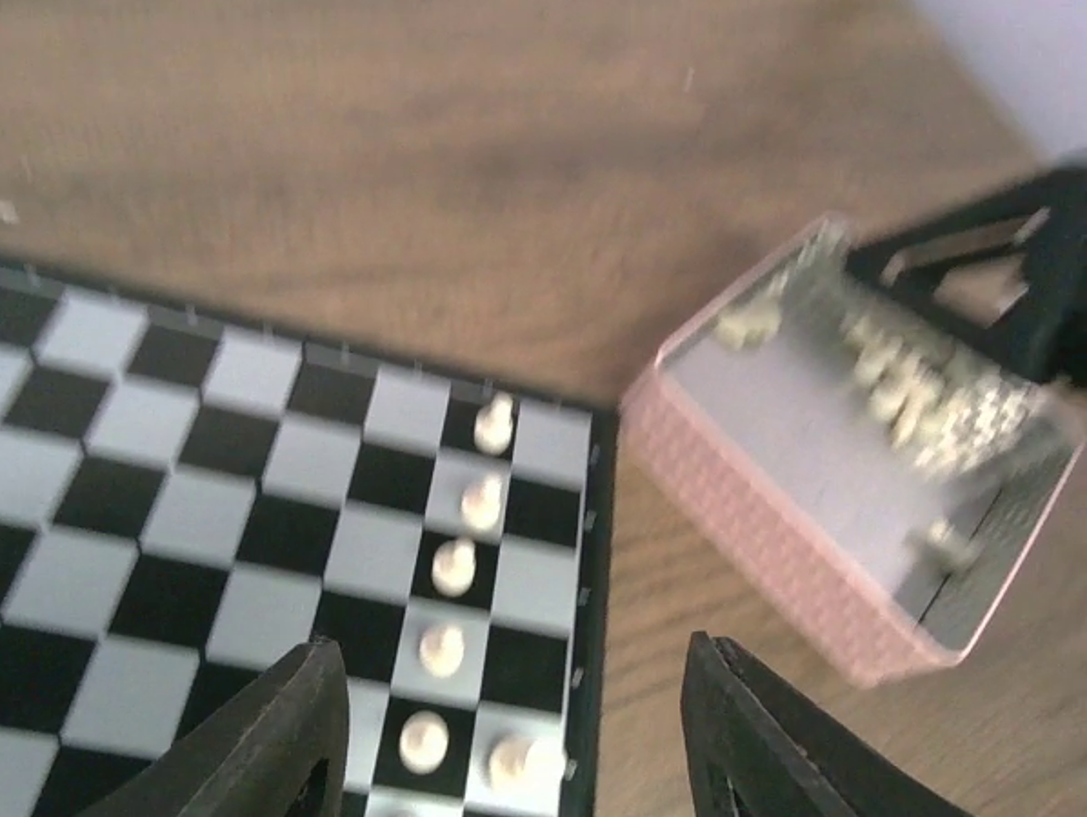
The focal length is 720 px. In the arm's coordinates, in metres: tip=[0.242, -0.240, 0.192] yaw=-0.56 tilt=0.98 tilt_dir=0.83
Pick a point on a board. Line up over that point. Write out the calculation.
Board: pixel (160, 526)
Going straight down, the gripper lands at: (389, 771)
Offset right in the picture ≈ -0.087 m
Offset up in the picture ≈ 0.078 m
Picture right, in the arm's axes = (cos(yaw), sin(yaw)) = (cos(-0.56), sin(-0.56)) = (0.847, -0.531)
Picture up, in the arm's axes = (-sin(yaw), cos(yaw)) = (0.531, 0.847)
Move = offset right × picture right + offset up × picture up = -0.087 × (0.847, -0.531) + 0.078 × (0.531, 0.847) = (-0.032, 0.112) m
Target = tip + move = (0.242, -0.240) + (-0.032, 0.112) = (0.210, -0.128) m
Distance to move = √((-0.032)² + 0.112²) = 0.116 m
Lined up before the move (within 0.02 m)? 0.116 ≥ 0.02, so no
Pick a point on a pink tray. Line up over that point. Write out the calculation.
Pink tray: pixel (778, 508)
Going straight down, the gripper lands at: (389, 771)
Offset right in the picture ≈ 0.146 m
Offset up in the picture ≈ 0.095 m
Picture right, in the arm's axes = (cos(yaw), sin(yaw)) = (cos(-0.56), sin(-0.56)) = (0.847, -0.531)
Picture up, in the arm's axes = (-sin(yaw), cos(yaw)) = (0.531, 0.847)
Move = offset right × picture right + offset up × picture up = 0.146 × (0.847, -0.531) + 0.095 × (0.531, 0.847) = (0.174, 0.003) m
Target = tip + move = (0.242, -0.240) + (0.174, 0.003) = (0.416, -0.237) m
Distance to move = √(0.174² + 0.003²) = 0.174 m
Lined up before the move (within 0.02 m)? 0.174 ≥ 0.02, so no
